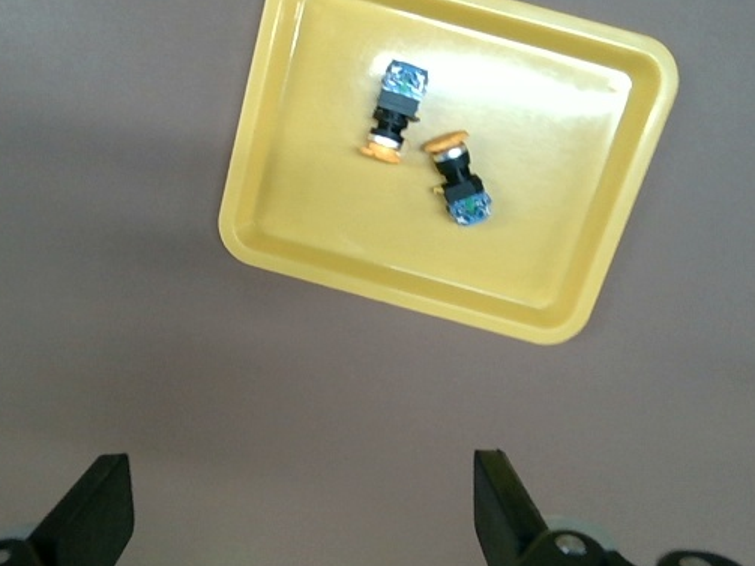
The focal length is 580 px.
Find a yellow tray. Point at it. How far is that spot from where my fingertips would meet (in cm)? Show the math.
Where the fingertips would meet: at (303, 461), depth ≈ 16.4 cm
Yellow tray: at (309, 209), depth ≈ 52.3 cm
Ahead = object depth − fingertip depth = 52.3 − 16.4 = 35.9 cm
Right of the fingertips ≈ -1.7 cm
Down from the fingertips ≈ -9.6 cm
Distance = √(ahead² + right² + down²) = √(35.9² + (-1.7)² + (-9.6)²) = 37.2 cm
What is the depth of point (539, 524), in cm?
11.5
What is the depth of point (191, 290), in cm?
55.0
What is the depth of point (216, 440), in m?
0.584
